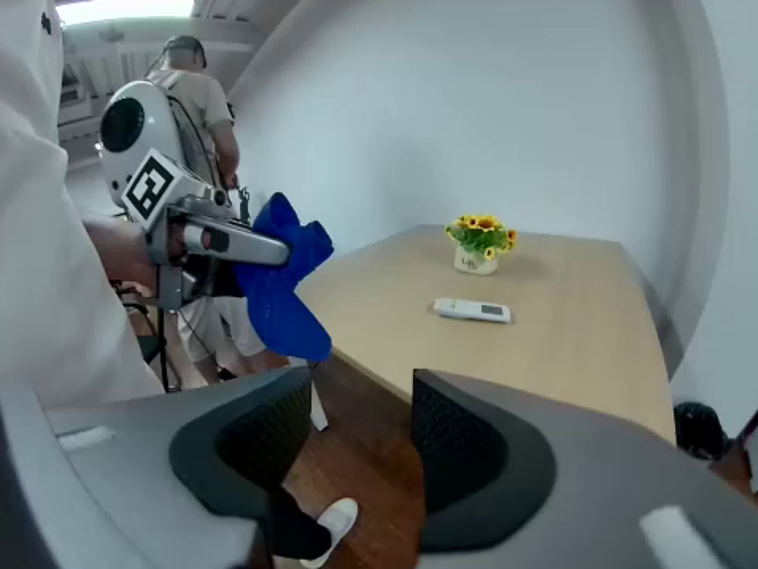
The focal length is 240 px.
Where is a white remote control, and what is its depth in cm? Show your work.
Location: (472, 310)
Opposite edges: (432, 306), (510, 314)
Apparent span = sqrt((510 - 432)^2 + (314 - 306)^2) = 78 px
Actual span ≈ 15.9 cm
Depth = focal length * actual span / apparent span = 240 * 15.9 / 78 = 48.9 cm
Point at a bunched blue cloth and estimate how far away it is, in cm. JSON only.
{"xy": [288, 272], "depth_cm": 22.7}
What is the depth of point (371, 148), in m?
1.456
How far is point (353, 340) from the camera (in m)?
0.452
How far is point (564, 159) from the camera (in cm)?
76.7
